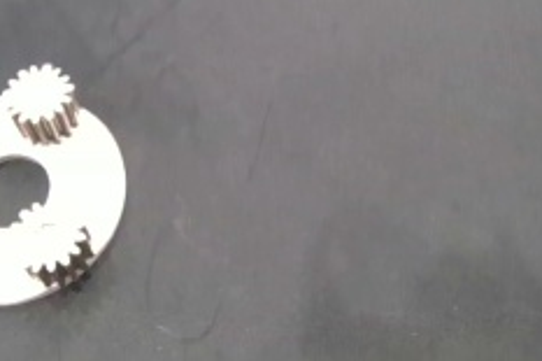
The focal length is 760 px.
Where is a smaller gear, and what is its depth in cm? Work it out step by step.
Location: (43, 91)
Edge pixels: (32, 69), (55, 140)
Size in the image = √((55 - 32)² + (140 - 69)²) = 75 px
Real size ≈ 4.4 cm
Depth = focal length · real size / size in the image = 760 · 4.4 / 75 = 44.6 cm
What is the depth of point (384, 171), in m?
0.45
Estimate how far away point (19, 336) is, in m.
0.41
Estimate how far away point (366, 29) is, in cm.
50.2
